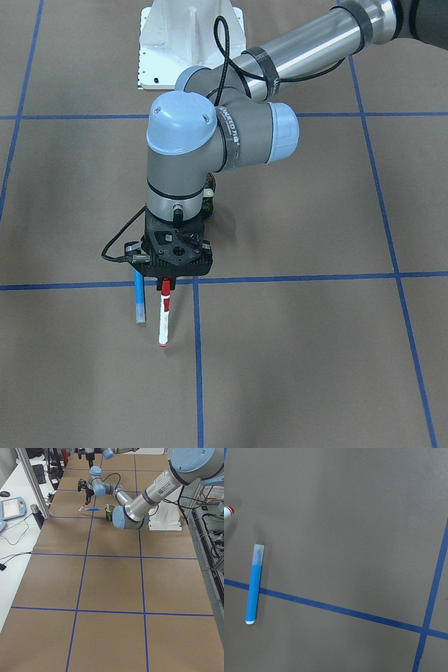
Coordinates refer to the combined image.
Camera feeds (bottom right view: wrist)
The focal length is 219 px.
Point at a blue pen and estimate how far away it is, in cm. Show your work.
Position in the image: (254, 585)
Endpoints: (250, 623), (259, 544)
Span in the image = sqrt((259 - 250)^2 + (623 - 544)^2) = 80 px
Actual span: about 13.2 cm
Depth = focal length * actual span / span in the image = 219 * 13.2 / 80 = 36.1 cm
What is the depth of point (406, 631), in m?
0.345
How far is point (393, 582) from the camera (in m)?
0.348
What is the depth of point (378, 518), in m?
0.351
